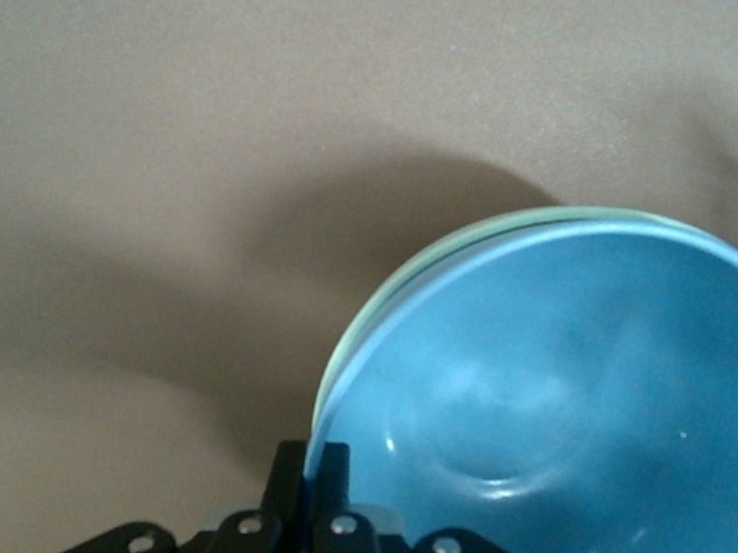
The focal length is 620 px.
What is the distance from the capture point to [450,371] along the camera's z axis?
18.6 centimetres

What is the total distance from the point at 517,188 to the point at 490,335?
50mm

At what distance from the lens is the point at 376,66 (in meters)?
0.181

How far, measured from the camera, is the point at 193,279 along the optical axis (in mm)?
195

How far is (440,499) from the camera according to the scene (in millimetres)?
192

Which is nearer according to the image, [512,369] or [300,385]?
[512,369]

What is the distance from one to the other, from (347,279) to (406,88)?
2.44 inches

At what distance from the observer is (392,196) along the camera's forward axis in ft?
0.637

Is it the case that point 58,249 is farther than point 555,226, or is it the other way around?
point 58,249

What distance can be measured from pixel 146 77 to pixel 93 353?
8.9cm

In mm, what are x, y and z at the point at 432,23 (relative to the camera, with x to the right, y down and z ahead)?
(18, -74, 179)

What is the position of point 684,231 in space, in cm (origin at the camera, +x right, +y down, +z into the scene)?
(6.4, -0.9, 12.7)

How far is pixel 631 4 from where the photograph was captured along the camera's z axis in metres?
0.184

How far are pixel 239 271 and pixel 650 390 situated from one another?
0.127 metres

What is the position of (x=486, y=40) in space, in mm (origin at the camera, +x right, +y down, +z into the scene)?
(35, -70, 183)

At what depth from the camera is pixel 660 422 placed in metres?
0.180

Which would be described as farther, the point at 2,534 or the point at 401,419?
the point at 2,534

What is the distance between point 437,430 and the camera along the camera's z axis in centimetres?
19.2

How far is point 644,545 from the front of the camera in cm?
17.9

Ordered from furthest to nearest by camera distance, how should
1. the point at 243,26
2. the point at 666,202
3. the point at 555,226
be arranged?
the point at 666,202, the point at 243,26, the point at 555,226

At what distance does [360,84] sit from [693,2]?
0.339 ft

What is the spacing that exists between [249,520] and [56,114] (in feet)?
0.419

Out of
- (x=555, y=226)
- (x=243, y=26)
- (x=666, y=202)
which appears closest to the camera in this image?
(x=555, y=226)
